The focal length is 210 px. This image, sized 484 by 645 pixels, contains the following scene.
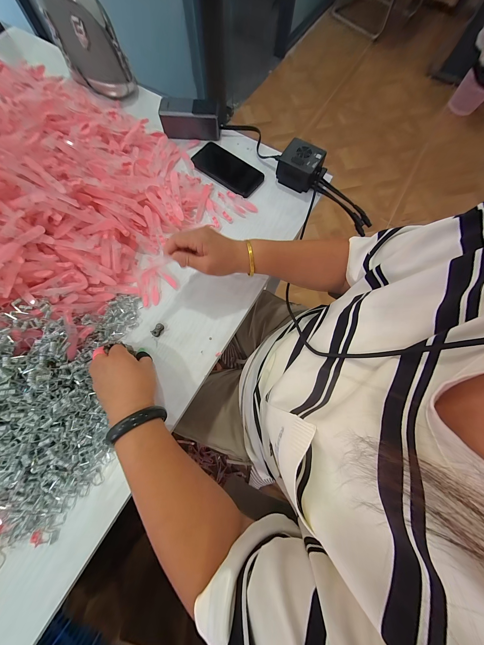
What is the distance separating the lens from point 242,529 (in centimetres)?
24.1

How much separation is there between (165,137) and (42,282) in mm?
417

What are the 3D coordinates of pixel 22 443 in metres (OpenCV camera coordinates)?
(-0.292, 0.161, 0.283)

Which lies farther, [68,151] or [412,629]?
[68,151]

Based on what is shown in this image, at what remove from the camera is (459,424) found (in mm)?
157

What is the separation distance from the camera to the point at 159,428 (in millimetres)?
261

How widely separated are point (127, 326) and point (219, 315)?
0.161 m

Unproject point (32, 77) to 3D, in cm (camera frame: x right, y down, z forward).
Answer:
(-46.2, -54.2, 46.9)

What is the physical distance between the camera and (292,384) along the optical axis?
11.00 inches

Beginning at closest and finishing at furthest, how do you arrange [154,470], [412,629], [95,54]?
1. [412,629]
2. [154,470]
3. [95,54]

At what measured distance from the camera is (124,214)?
1.260ft

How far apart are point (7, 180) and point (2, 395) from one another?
0.981ft

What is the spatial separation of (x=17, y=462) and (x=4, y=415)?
66mm

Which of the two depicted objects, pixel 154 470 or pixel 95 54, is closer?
pixel 154 470

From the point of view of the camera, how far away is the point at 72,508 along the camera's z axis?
30.6cm

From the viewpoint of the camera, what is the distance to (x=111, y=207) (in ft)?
1.247

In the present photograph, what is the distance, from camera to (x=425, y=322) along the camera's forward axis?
197 millimetres

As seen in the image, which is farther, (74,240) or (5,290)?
(74,240)

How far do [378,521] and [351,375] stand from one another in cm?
11.6

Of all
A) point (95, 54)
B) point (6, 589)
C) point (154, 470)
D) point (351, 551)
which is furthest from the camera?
point (95, 54)

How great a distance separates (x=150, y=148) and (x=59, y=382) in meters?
0.506

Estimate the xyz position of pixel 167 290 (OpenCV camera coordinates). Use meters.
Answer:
(-0.139, -0.059, 0.397)

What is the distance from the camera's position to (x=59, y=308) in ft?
1.069
